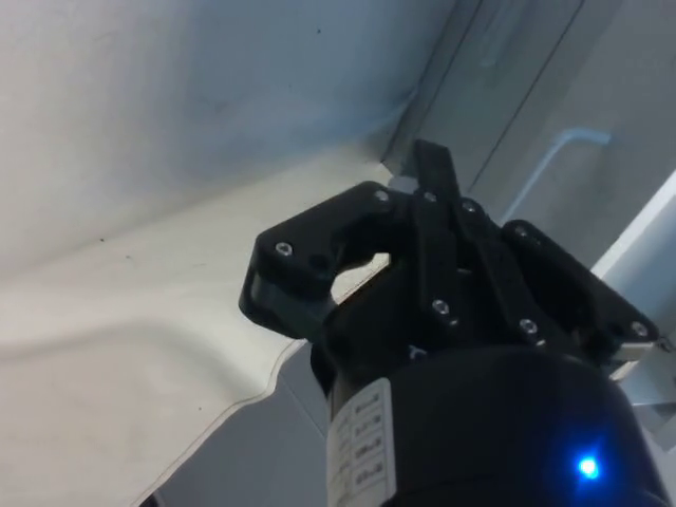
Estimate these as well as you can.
the spot at pixel (250,52) vs the spot at pixel (370,51), which is further away Answer: The spot at pixel (370,51)
What's the spatial distance between the spot at pixel (371,164) and the pale bar handle at (578,133)? Answer: 0.208 m
The spot at pixel (370,51) from the spot at pixel (419,69), distance? Answer: 0.070 m
the depth at the pale bar handle at (578,133)? Answer: 0.459 m
